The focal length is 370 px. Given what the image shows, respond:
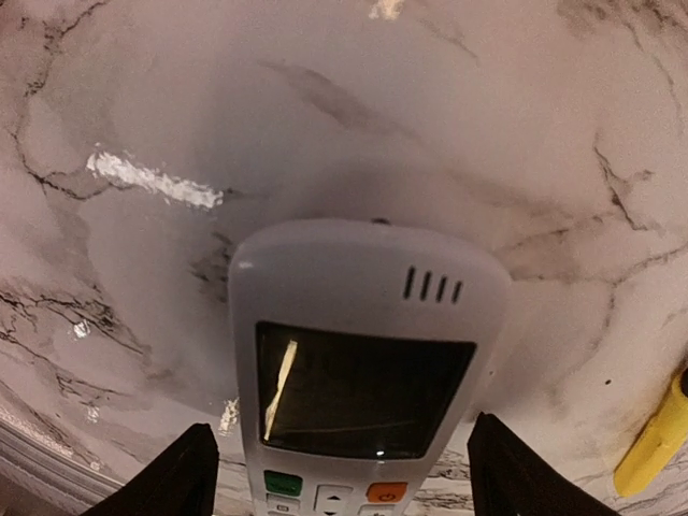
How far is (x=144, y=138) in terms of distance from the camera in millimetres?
63

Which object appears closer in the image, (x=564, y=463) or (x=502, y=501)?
(x=502, y=501)

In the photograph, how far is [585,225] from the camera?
0.068 m

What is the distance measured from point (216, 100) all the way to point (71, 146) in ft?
0.117

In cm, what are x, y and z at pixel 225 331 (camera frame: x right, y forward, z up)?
(-2.6, 8.4, -1.8)

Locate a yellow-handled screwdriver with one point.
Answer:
(656, 441)

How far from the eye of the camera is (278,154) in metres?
0.064

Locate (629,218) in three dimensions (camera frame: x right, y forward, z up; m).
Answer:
(0.067, 0.066, 0.008)

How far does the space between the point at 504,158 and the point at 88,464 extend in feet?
0.681

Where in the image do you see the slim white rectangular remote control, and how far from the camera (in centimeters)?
(366, 355), 5.8 centimeters

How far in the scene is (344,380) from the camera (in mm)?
61

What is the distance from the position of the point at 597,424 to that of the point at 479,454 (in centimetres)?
6.0

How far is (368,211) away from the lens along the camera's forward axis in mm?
69

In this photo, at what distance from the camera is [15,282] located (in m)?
0.082

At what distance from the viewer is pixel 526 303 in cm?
7.8

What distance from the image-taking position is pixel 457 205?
6.8 cm

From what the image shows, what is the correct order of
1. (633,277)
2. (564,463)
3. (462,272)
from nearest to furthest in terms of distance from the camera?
(462,272) < (633,277) < (564,463)

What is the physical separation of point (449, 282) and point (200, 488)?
83 millimetres

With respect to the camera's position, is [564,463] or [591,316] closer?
[591,316]
